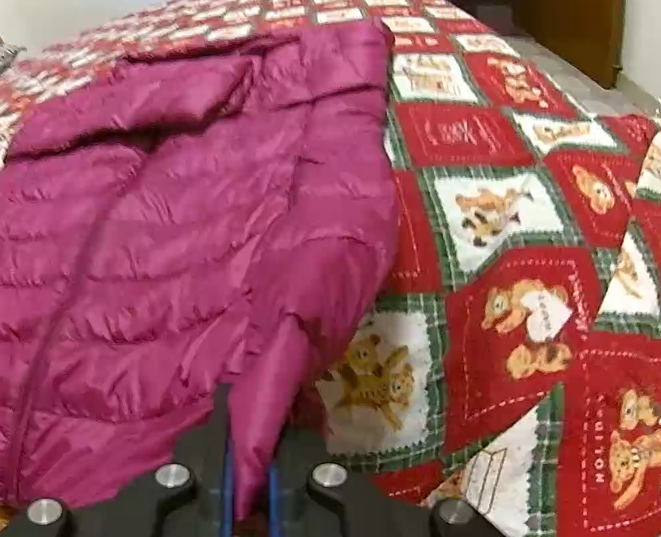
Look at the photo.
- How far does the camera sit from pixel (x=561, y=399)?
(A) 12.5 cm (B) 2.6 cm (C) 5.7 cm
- (A)
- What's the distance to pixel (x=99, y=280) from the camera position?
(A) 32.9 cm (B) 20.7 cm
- (B)
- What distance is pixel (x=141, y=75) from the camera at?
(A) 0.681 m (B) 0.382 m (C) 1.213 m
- (B)
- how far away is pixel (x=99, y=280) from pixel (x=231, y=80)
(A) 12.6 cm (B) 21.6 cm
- (B)
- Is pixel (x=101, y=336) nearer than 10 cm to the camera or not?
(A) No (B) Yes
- (A)
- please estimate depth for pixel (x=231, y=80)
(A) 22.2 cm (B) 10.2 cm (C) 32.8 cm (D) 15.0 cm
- (C)
